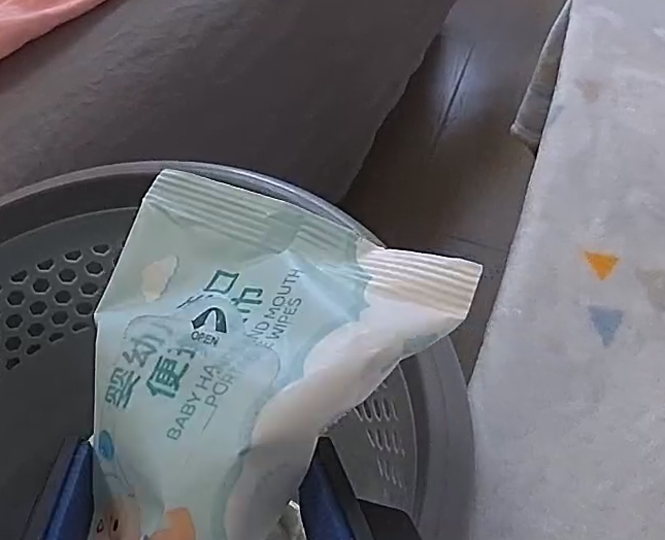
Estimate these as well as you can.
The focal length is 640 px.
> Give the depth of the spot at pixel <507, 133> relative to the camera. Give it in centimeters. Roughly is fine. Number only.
105
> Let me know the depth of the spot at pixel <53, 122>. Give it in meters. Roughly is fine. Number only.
0.32
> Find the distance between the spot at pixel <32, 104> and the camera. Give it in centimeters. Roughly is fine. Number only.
31
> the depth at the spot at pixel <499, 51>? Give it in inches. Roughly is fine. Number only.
48
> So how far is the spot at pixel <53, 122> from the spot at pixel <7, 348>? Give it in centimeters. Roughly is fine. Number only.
13
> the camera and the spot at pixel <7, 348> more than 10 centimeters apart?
yes
